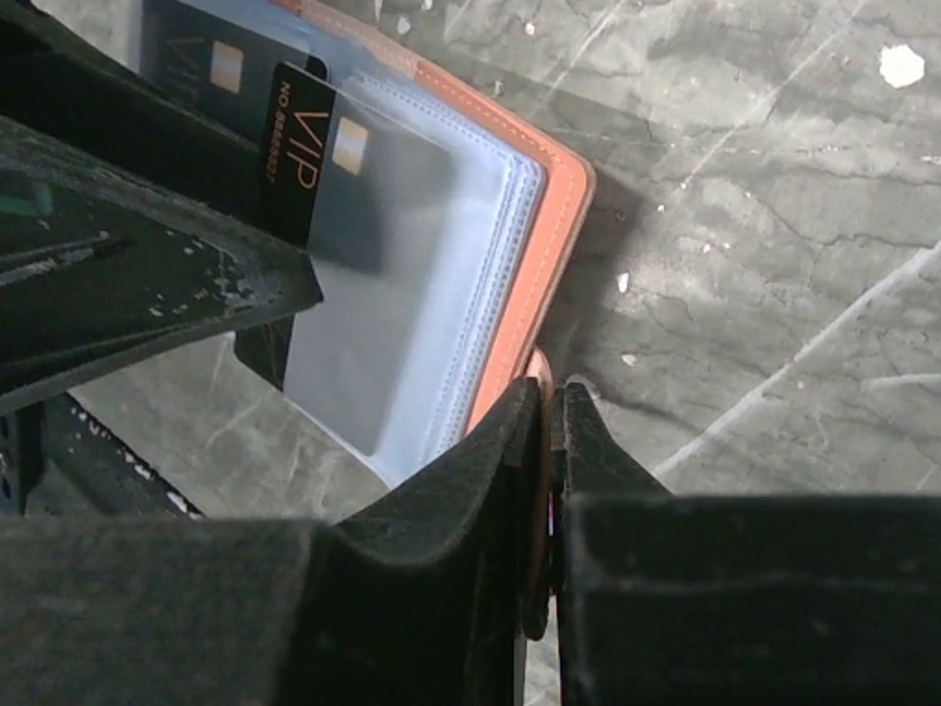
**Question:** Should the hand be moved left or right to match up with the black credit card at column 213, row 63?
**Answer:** left

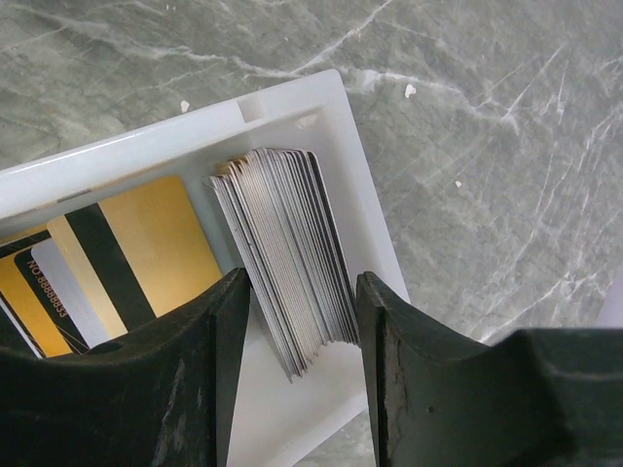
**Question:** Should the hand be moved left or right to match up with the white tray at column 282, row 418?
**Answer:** left

